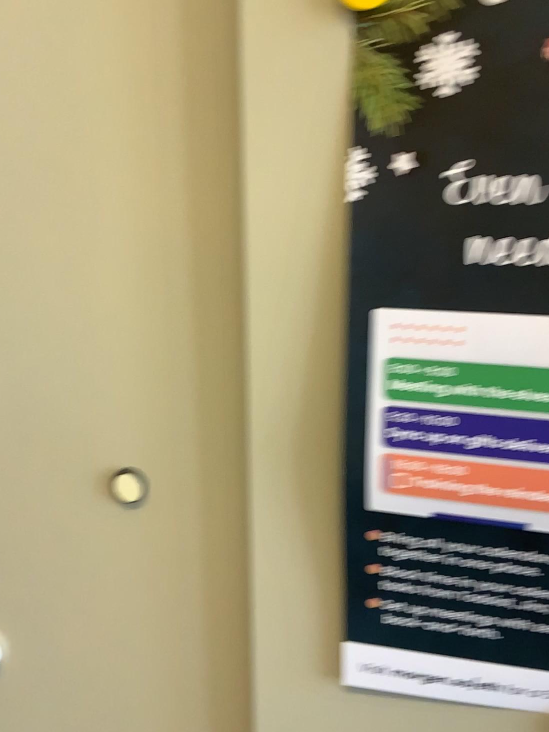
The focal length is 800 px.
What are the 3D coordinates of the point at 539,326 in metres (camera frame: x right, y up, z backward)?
(0.14, 0.02, -0.42)

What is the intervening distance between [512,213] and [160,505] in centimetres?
31

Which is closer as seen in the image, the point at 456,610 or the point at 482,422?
the point at 482,422

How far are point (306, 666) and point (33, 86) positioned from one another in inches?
16.5

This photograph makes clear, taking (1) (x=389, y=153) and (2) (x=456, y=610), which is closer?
(1) (x=389, y=153)

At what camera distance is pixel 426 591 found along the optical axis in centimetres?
49

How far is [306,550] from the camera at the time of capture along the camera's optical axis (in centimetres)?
51

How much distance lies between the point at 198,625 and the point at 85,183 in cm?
31

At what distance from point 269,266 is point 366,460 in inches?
5.1

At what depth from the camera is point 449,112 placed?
0.41 meters

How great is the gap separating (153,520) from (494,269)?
297mm

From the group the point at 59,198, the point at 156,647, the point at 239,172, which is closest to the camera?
the point at 239,172

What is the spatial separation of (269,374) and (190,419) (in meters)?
0.07

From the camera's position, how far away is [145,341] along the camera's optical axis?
1.74 feet

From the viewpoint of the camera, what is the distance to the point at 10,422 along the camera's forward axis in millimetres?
587

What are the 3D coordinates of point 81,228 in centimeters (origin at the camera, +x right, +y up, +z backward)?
(-13, 9, -53)

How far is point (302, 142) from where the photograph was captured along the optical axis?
45 centimetres

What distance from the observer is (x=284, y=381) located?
1.65 feet

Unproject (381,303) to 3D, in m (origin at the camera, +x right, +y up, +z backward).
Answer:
(0.06, 0.04, -0.45)

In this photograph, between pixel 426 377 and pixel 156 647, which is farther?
pixel 156 647

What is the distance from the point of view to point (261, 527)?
0.52 m

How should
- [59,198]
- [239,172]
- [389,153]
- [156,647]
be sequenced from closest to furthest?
[389,153]
[239,172]
[59,198]
[156,647]

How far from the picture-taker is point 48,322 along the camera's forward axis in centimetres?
55
